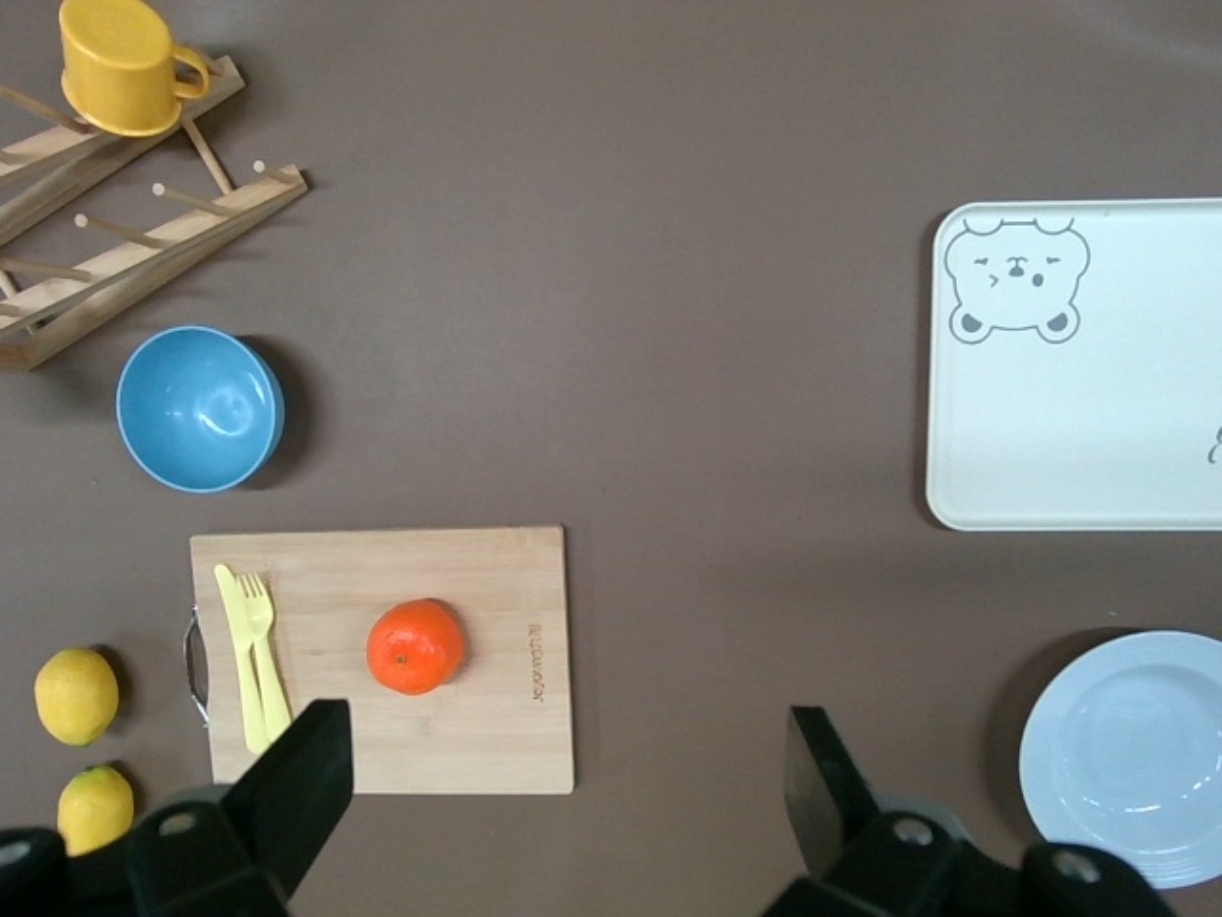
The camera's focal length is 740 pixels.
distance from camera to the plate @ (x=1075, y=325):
0.599 m
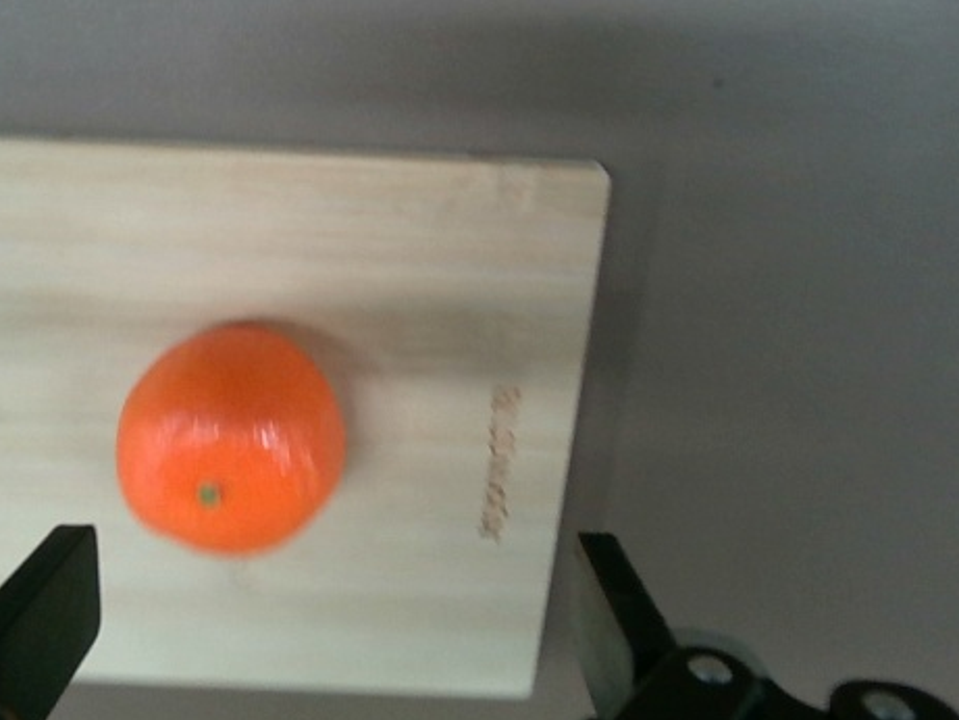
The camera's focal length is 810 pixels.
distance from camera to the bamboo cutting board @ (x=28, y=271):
0.282 m
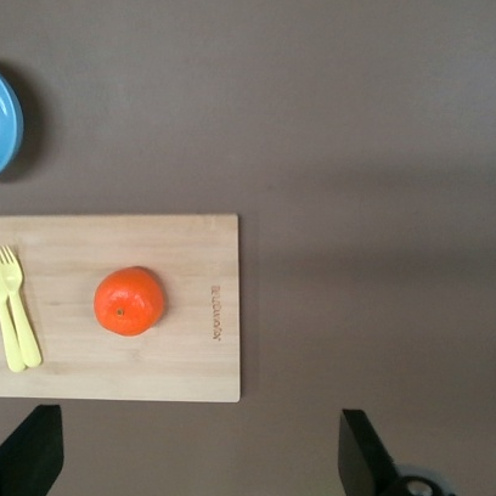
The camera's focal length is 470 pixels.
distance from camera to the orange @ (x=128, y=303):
0.505 m
